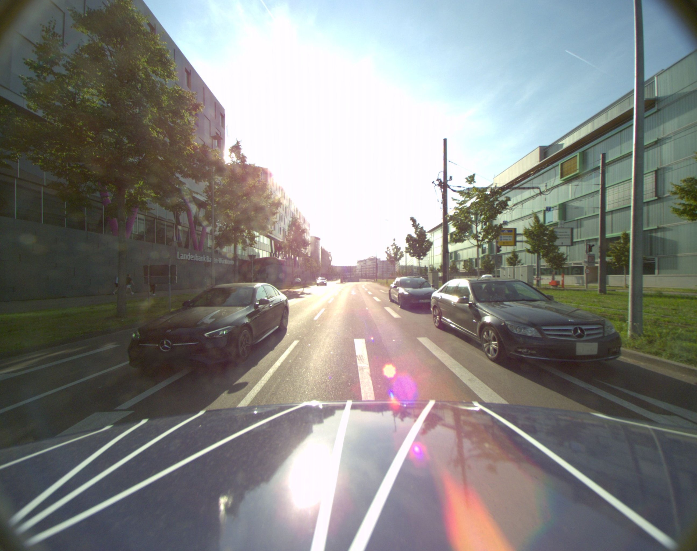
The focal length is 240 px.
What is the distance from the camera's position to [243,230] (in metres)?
20.0

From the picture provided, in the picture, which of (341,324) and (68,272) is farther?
(68,272)

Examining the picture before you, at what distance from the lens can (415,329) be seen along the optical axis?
7.43m

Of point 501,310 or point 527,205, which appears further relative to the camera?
point 527,205

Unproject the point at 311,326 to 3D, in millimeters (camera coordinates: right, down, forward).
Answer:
(-1324, 1658, 8383)

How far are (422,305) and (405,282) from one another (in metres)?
2.24

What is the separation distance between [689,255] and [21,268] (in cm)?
5903

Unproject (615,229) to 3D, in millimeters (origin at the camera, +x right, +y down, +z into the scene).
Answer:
(38042, -7016, 35010)

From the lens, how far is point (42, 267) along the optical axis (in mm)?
15658

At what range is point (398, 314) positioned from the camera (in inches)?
410

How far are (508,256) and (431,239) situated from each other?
1460 inches

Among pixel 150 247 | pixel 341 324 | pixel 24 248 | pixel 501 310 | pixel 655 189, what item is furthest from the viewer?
pixel 655 189

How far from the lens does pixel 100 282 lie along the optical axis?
63.5 feet

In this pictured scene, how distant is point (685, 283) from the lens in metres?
27.7

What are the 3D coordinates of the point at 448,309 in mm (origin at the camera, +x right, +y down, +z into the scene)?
(2442, 765, 6044)

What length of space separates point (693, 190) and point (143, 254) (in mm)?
37361

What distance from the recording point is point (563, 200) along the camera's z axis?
1720 inches

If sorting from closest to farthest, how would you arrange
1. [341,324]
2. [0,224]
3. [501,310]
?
[501,310] < [341,324] < [0,224]

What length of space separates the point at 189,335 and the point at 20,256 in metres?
20.3

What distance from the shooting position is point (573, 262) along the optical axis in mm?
41688

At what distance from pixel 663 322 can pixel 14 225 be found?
30633 millimetres

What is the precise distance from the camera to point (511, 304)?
18.3 feet

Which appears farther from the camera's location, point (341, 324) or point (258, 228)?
point (258, 228)
